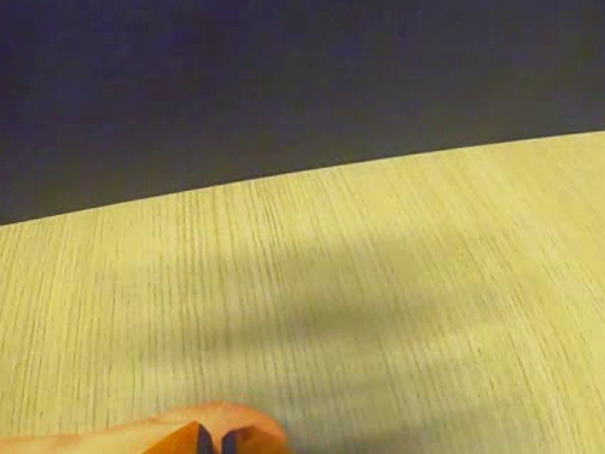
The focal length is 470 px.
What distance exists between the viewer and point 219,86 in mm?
259

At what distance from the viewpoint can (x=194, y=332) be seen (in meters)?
0.237

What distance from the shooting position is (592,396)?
198 mm

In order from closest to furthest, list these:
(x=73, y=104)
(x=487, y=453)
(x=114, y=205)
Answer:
(x=487, y=453) → (x=73, y=104) → (x=114, y=205)

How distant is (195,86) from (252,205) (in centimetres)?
10.0

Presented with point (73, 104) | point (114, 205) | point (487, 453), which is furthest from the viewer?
point (114, 205)

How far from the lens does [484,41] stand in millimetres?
272

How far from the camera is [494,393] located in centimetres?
20.6

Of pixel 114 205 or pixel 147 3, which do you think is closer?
pixel 147 3

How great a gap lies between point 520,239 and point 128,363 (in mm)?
255

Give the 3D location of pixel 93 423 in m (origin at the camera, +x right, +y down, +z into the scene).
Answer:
(-0.102, 0.114, 0.194)

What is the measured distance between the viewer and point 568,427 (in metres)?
0.187

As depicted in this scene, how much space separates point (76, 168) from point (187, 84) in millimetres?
103

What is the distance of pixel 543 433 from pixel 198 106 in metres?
0.288

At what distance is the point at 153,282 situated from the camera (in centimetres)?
26.2

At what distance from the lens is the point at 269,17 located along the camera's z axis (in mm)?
228

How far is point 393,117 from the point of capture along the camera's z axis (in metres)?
0.315

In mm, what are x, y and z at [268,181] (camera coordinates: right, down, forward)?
(-24, -38, 331)

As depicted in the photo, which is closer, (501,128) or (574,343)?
(574,343)

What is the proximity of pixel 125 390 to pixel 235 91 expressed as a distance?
8.09 inches

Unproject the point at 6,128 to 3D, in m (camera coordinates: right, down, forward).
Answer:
(-0.182, -0.072, 0.236)

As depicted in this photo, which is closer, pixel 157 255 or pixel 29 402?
pixel 29 402
